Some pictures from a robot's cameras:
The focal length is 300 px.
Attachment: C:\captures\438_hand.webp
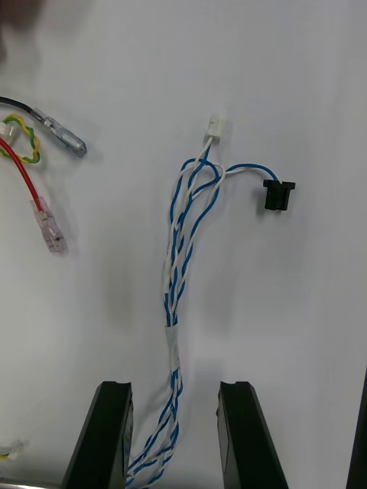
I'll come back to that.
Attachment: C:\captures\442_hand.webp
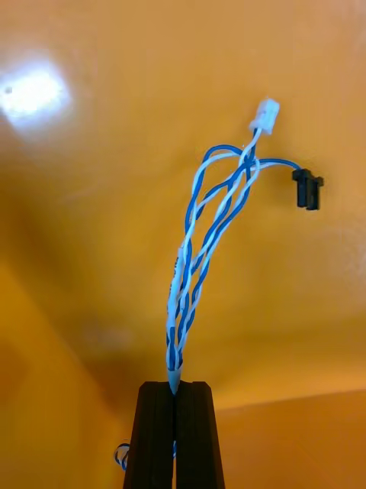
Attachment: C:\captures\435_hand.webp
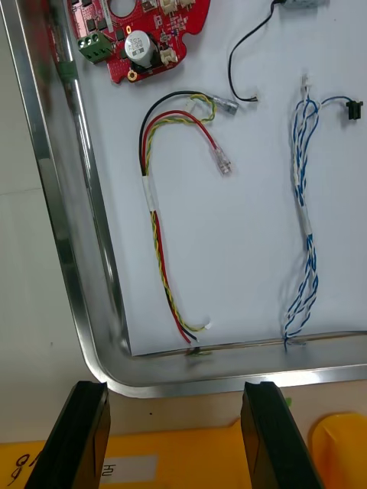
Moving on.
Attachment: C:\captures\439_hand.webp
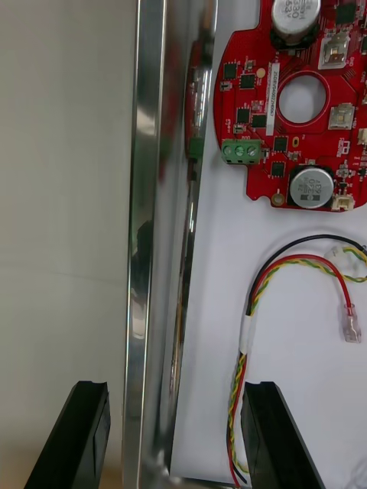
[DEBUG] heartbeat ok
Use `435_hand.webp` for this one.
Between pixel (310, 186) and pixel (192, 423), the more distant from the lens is pixel (192, 423).
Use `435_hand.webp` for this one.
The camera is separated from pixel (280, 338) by 21.9 cm.
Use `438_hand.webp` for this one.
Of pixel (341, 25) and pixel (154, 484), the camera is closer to pixel (341, 25).
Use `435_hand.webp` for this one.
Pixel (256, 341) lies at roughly 22.2 cm from the camera.
